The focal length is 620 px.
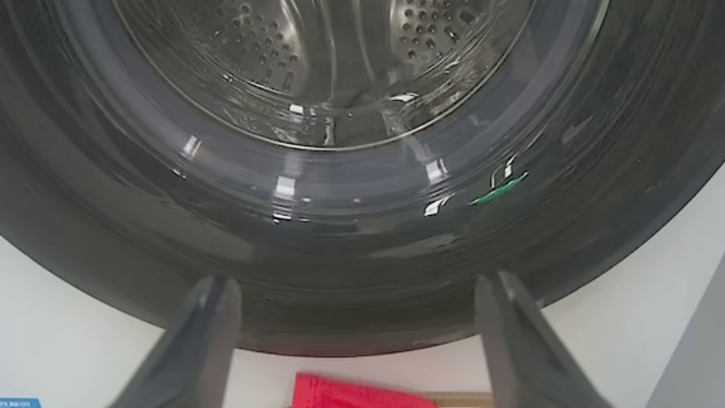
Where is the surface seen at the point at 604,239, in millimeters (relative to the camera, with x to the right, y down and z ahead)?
(156, 23, 393)

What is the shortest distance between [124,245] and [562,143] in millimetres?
277

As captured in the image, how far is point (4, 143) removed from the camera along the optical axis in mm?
343

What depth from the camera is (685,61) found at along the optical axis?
1.110ft

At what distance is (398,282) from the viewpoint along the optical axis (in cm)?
40.8

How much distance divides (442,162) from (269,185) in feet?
0.383

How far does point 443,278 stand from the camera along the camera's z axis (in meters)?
0.407

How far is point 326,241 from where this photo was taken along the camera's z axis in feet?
1.329

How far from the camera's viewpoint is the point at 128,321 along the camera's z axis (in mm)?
460

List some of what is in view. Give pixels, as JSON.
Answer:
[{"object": "perforated steel drum", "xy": [331, 1]}]

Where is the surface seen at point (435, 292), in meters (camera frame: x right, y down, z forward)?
(0.050, 0.060, 0.410)

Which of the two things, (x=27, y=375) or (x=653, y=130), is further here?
(x=27, y=375)

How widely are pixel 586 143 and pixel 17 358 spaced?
0.450 meters

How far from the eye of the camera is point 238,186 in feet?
1.345

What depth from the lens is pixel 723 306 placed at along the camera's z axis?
891 millimetres

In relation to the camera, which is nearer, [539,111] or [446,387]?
[539,111]

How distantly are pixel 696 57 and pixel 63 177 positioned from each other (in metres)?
0.362
